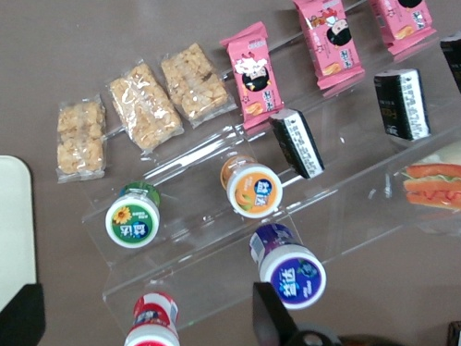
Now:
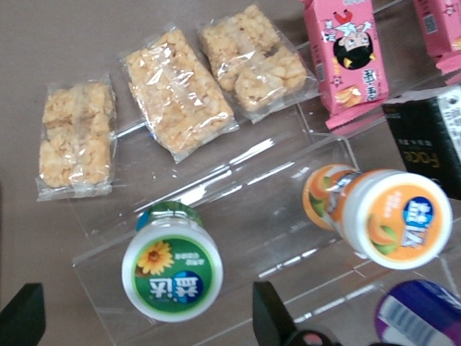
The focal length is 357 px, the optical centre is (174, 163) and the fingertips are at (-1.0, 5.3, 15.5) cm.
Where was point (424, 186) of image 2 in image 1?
[265, 173]
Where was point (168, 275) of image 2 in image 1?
[129, 223]
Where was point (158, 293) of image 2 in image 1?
[125, 233]
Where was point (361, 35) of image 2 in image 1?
[261, 68]
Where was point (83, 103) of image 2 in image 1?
[83, 117]
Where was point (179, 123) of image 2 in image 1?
[146, 129]
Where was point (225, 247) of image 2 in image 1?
[175, 207]
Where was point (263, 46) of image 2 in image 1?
[201, 73]
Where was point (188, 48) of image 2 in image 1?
[150, 77]
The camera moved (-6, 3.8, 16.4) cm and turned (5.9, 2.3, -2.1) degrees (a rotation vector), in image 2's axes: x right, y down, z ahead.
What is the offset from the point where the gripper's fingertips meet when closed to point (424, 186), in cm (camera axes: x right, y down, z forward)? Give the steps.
In image 1: (265, 173)
Lens distortion: small
Corrected for the turn = (265, 173) rotated by (-5.9, -2.3, 2.1) degrees = (249, 213)
Parallax in x = 249 - 424 = -175 px
Pixels from centre = 249 - 174 = 75 px
Depth = (focal length * move right - pixels from centre * move ahead) / parallax = (357 * (-6) - 75 * 16.4) / (-175) = (-2142 - 1230) / (-175) = -3372 / (-175) = 19.3 cm
Right of the camera ≈ 13.7 cm
Down from the camera ≈ 1.3 cm
From the fingertips = (right, down, depth) - fingertips = (13.7, 1.3, 19.3) - (-1.0, 5.3, 15.5) = (14.7, -4.0, 3.8) cm
Is that point where the fingertips would close? no
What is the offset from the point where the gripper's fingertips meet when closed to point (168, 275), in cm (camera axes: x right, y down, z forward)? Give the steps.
In image 1: (129, 223)
Lens distortion: small
Corrected for the turn = (129, 223) rotated by (-5.9, -2.3, 2.1) degrees = (110, 260)
Parallax in x = 110 - 168 = -58 px
Pixels from centre = 110 - 174 = -64 px
Depth = (focal length * move right - pixels from centre * move ahead) / parallax = (357 * (-6) - (-64) * 16.4) / (-58) = (-2142 - (-1049.6)) / (-58) = -1092.4 / (-58) = 18.8 cm
Right of the camera = (x - centre x) * depth / focal length = (168 - 174) * 18.8 / 357 = -0.3 cm
Down from the camera = (y - centre y) * depth / focal length = (275 - 163) * 18.8 / 357 = 5.9 cm
From the fingertips = (right, down, depth) - fingertips = (-0.3, 5.9, 18.8) - (-1.0, 5.3, 15.5) = (0.7, 0.6, 3.3) cm
Is that point where the fingertips would close? no
